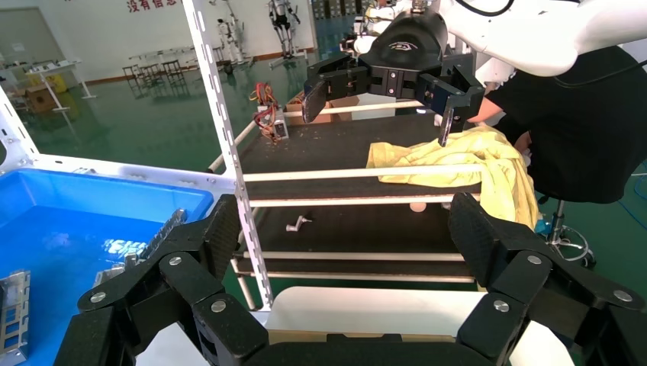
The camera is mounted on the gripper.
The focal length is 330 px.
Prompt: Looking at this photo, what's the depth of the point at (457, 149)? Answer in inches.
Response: Close to 52.4 in.

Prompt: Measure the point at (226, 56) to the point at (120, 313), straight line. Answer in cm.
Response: roughly 631.2 cm

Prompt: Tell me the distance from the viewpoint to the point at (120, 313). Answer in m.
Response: It's roughly 0.091 m from the lens.

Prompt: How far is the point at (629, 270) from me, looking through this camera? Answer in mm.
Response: Estimated at 1741 mm.

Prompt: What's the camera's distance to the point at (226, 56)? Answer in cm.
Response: It's 573.9 cm away.

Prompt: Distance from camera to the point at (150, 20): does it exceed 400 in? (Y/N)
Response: N

